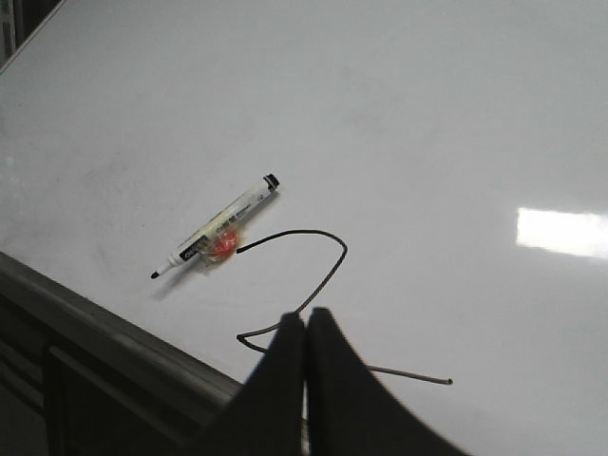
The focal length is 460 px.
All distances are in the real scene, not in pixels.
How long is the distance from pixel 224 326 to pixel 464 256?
196mm

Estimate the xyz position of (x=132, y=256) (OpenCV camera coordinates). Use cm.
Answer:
(-17.5, 3.9, 46.6)

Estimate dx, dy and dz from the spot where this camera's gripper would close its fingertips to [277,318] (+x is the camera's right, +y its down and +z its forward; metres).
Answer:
(-0.024, 0.047, 0.249)

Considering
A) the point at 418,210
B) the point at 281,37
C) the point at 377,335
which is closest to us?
the point at 377,335

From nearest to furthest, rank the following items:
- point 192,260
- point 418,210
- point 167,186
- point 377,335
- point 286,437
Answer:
point 286,437 → point 377,335 → point 418,210 → point 192,260 → point 167,186

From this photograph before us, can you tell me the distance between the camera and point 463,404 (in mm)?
287

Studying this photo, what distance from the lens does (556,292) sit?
298mm

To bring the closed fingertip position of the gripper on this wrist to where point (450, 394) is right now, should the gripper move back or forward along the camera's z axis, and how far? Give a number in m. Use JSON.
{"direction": "forward", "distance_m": 0.175}

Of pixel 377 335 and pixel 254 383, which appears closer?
pixel 254 383

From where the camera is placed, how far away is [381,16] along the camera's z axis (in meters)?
0.499

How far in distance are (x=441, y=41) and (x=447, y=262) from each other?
23.3 cm

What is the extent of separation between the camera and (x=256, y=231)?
1.375ft

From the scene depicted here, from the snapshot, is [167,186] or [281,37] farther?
[281,37]

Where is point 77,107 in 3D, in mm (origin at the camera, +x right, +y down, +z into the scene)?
(-324, -155, 660)

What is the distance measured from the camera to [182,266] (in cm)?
43.2

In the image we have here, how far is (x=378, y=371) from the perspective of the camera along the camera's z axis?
1.037ft

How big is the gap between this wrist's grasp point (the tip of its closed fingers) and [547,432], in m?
0.218

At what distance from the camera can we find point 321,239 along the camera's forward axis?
38.6 cm

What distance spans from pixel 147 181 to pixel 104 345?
0.592ft

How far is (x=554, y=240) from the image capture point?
0.315 m

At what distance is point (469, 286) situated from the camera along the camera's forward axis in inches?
12.62

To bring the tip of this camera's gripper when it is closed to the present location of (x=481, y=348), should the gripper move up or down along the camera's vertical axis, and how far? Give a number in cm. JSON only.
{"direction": "down", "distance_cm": 5.1}

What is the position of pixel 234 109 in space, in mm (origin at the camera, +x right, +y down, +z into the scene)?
(-82, -121, 519)

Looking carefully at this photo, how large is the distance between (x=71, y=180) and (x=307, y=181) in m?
0.326

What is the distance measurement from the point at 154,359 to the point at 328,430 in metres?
0.350

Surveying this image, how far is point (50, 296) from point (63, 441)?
286mm

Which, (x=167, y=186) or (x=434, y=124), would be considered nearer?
(x=434, y=124)
